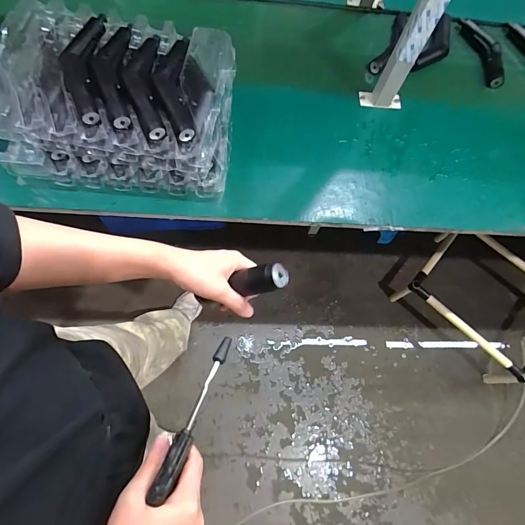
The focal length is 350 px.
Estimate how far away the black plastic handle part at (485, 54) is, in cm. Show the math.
Edge pixels: (465, 19), (499, 87)
Real size parallel to the image plane ≈ 19.9 cm
Size in pixels = √((499 − 465)² + (87 − 19)²) = 76 px
Depth = focal length × real size ÷ size in pixels = 350 × 19.9 ÷ 76 = 91.6 cm
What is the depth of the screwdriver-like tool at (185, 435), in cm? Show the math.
Edge pixels: (231, 340), (153, 507)
Real size parallel to the image plane ≈ 18.7 cm
Size in pixels = √((231 − 153)² + (507 − 340)²) = 184 px
Depth = focal length × real size ÷ size in pixels = 350 × 18.7 ÷ 184 = 35.6 cm
